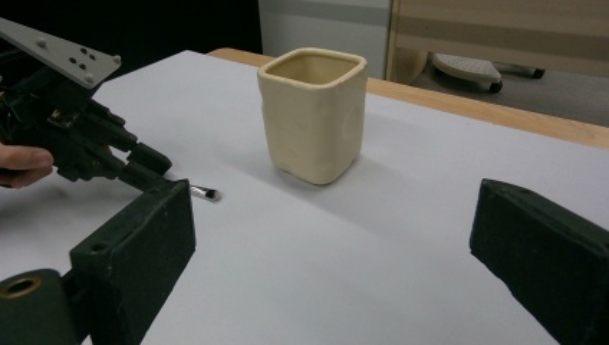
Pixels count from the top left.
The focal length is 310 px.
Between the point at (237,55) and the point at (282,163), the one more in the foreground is the point at (282,163).
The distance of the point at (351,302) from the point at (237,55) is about 0.611 metres.
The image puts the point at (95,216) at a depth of 0.299 metres.
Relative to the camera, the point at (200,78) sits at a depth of 0.552 metres.
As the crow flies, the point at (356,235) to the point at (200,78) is 0.429 metres.
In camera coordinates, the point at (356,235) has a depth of 0.263 metres.
